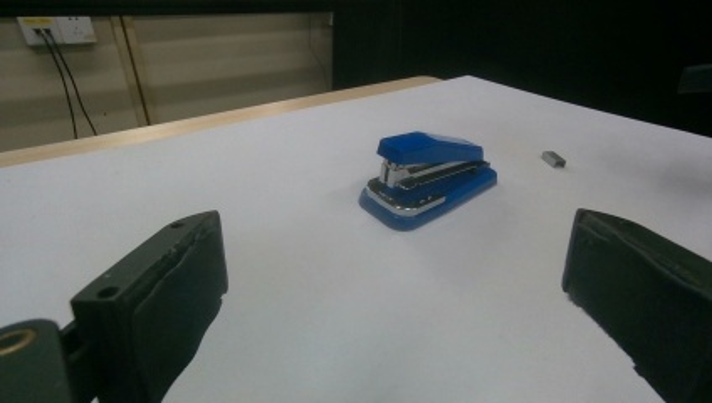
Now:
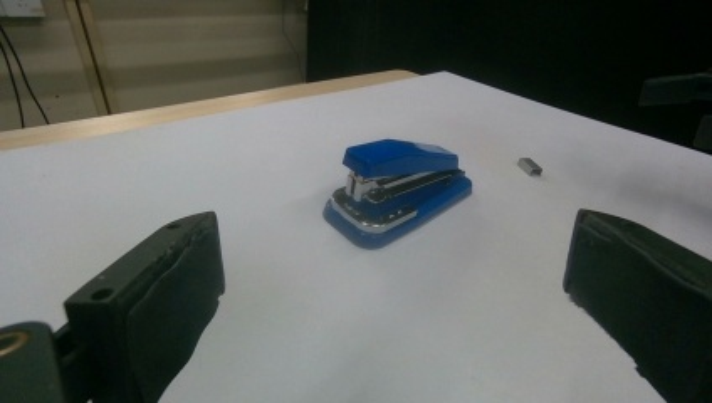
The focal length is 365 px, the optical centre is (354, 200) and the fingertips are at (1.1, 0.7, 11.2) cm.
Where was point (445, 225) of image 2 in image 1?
[473, 211]
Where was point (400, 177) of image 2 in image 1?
[429, 166]
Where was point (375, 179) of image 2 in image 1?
[407, 167]
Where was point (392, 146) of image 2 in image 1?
[421, 138]
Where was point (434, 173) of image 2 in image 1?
[460, 164]
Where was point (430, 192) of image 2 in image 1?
[458, 181]
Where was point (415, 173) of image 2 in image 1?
[443, 163]
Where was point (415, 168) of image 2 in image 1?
[443, 158]
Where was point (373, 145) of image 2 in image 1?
[405, 136]
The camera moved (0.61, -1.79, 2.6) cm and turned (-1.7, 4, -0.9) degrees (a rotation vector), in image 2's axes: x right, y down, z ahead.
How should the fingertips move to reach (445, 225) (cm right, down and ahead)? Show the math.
In image 1: (473, 211)
Lens distortion: small
With the camera's turn undone = (473, 211) rotated by (1.7, -4, 0.9) degrees = (445, 202)
Parallax in y = 202 - 225 = -23 px
Pixels from centre = 202 - 200 = 2 px
Depth = (focal length × move down - pixels from centre × move ahead) / parallax = (365 × (-1.79) - 2 × 2.6) / (-23) = (-653.35 - 5.2) / (-23) = -658.55 / (-23) = 28.6 cm
Right of the camera = (x - centre x) × depth / focal length = (445 - 354) × 28.6 / 365 = 7.1 cm
Down from the camera = (y - centre y) × depth / focal length = (225 - 200) × 28.6 / 365 = 2.0 cm
Offset = (right, down, depth) - fingertips = (7.1, 2.0, 28.6) - (1.1, 0.7, 11.2) = (6.0, 1.3, 17.4) cm
Between the fingers? no
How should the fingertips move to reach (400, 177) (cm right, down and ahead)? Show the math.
In image 1: (429, 166)
Lens distortion: small
With the camera's turn undone = (429, 166) rotated by (1.7, -4, 0.9) degrees = (404, 156)
Parallax in y = 156 - 177 = -21 px
Pixels from centre = 156 - 200 = -44 px
Depth = (focal length × move down - pixels from centre × move ahead) / parallax = (365 × (-1.79) - (-44) × 2.6) / (-21) = (-653.35 - (-114.4)) / (-21) = -538.95 / (-21) = 25.7 cm
Right of the camera = (x - centre x) × depth / focal length = (400 - 354) × 25.7 / 365 = 3.2 cm
Down from the camera = (y - centre y) × depth / focal length = (177 - 200) × 25.7 / 365 = -1.6 cm
Offset = (right, down, depth) - fingertips = (3.2, -1.6, 25.7) - (1.1, 0.7, 11.2) = (2.1, -2.3, 14.5) cm
Between the fingers? no
